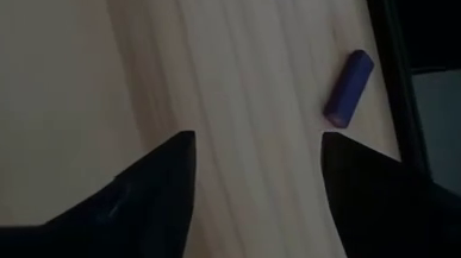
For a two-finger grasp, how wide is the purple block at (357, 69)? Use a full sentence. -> The purple block at (357, 69) is approximately 2.6 centimetres in width.
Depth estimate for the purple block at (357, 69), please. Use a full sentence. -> The z-distance from the camera to the purple block at (357, 69) is 35.7 centimetres.
